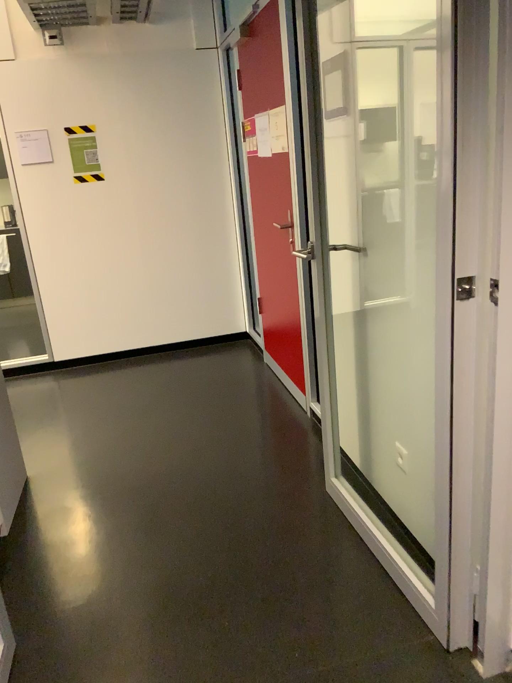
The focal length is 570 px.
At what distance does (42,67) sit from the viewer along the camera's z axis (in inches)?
148

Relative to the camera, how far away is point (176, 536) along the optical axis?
7.31 ft

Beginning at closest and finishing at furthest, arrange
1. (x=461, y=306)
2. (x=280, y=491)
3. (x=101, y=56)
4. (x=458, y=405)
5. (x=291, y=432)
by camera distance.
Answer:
(x=461, y=306) < (x=458, y=405) < (x=280, y=491) < (x=291, y=432) < (x=101, y=56)

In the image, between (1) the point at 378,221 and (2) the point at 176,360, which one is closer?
(1) the point at 378,221

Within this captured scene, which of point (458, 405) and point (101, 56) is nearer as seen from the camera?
point (458, 405)

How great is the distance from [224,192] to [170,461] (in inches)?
89.2

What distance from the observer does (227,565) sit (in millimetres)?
2037

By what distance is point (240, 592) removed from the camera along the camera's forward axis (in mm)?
1903

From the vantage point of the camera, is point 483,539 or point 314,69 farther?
point 314,69

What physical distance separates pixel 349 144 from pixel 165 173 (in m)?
2.37

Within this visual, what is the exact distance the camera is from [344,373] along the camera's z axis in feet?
8.11

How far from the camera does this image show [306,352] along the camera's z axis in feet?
9.77

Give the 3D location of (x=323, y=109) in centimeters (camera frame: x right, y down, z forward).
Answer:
(25, -84, 211)

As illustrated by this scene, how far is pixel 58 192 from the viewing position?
4.00m

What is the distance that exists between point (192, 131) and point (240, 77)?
2.80 feet

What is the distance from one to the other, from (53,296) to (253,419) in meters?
1.93

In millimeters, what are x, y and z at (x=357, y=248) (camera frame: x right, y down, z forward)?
(389, -326, 2154)

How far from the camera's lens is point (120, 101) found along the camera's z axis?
3.94 metres

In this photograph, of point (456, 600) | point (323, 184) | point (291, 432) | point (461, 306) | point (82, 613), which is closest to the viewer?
point (461, 306)

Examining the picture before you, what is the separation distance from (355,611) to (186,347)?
2.94 metres

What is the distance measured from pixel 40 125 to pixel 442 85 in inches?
132

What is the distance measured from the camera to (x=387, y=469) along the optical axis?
2.12 m

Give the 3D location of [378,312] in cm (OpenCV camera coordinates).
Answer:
(44, -8, 203)
